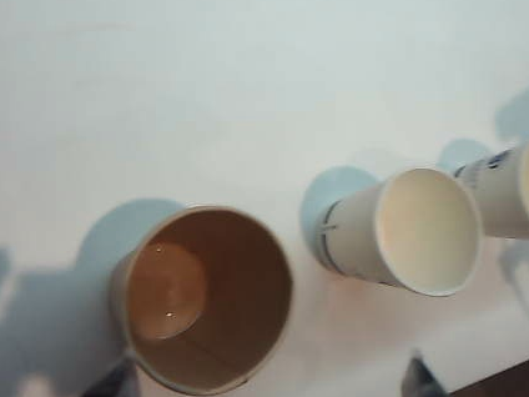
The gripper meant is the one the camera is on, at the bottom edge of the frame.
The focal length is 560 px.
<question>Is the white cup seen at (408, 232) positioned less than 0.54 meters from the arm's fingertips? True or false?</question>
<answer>True</answer>
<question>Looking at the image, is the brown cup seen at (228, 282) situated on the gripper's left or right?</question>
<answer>That's left.</answer>
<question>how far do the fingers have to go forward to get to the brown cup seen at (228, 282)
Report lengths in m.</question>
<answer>The brown cup seen at (228, 282): 0.170 meters.</answer>
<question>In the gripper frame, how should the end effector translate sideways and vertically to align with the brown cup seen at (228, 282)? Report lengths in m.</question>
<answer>To center the brown cup seen at (228, 282) on the tool axis, the gripper moves 0.045 meters left and 0.131 meters down.</answer>
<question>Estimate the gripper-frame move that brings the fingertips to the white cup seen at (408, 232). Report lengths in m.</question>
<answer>Go 0.054 meters right, 0.116 meters down and 0.195 meters forward.</answer>
